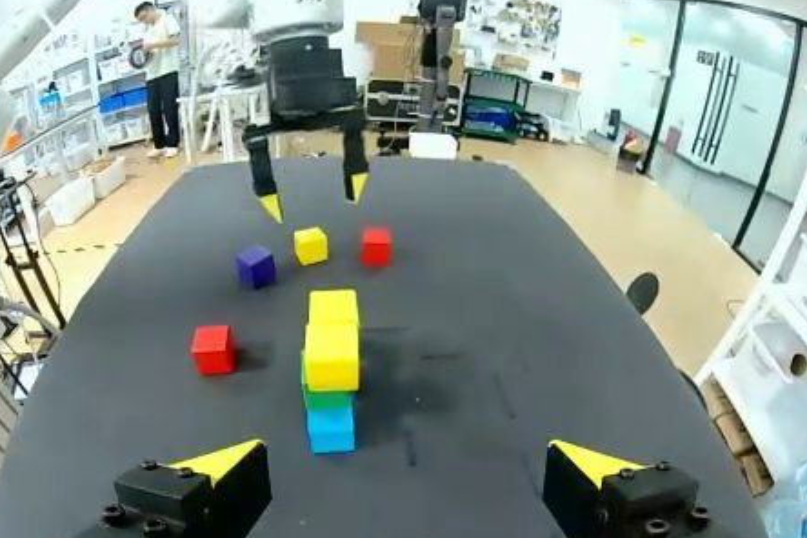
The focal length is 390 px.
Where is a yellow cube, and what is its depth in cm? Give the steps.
Location: (329, 342)
Edge pixels: (331, 324), (331, 391)
Apparent size = 391 - 324 = 67 px
Actual size ≈ 3.9 cm
Depth = focal length × actual size / apparent size = 390 × 3.9 / 67 = 22.7 cm
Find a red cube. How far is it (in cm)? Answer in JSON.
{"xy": [213, 348], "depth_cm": 27.4}
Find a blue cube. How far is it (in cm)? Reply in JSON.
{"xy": [329, 426], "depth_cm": 23.9}
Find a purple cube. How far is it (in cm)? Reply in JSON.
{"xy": [257, 262], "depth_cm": 36.6}
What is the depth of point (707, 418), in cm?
29.4
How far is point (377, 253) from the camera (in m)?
0.42
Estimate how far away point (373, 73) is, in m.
3.20
